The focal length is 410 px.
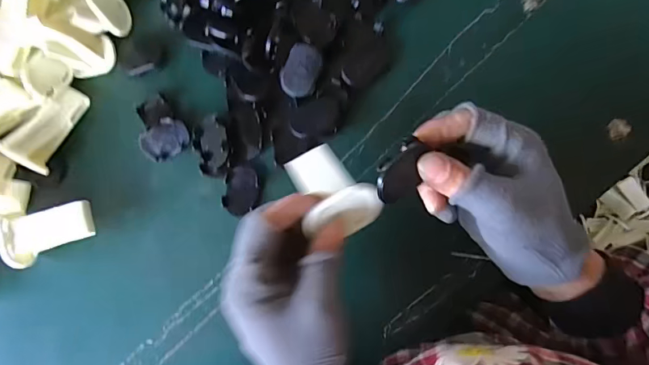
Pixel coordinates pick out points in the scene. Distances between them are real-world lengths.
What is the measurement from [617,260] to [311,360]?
0.741ft

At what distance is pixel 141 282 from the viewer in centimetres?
36.7

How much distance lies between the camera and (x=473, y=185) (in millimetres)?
236

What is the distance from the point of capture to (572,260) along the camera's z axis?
24.3 cm

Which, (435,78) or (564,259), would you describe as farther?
(435,78)

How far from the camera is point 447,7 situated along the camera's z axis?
0.35 metres

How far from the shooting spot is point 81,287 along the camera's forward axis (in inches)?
14.72

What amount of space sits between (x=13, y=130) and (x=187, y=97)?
15.1cm

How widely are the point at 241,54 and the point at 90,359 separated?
29.6cm

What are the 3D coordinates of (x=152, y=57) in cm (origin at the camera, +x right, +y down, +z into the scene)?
(-15.5, -11.3, 38.6)

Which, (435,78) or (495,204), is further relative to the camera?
(435,78)

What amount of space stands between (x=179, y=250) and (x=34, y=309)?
0.481 feet

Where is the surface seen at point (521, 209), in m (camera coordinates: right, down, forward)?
(0.114, 0.016, 0.233)

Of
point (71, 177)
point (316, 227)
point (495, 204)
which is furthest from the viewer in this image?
point (71, 177)

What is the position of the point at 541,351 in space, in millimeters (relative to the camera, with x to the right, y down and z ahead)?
(119, 93, 219)

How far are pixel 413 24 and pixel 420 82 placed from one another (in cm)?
5.1

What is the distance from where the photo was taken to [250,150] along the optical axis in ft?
1.18

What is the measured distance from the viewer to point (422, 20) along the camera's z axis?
355 mm

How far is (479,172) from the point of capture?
0.24m

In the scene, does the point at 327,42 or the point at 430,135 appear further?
the point at 327,42

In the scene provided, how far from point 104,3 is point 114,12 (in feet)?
0.03

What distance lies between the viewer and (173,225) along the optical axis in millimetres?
364

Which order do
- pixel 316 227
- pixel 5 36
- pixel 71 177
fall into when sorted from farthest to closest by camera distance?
pixel 71 177 > pixel 5 36 > pixel 316 227
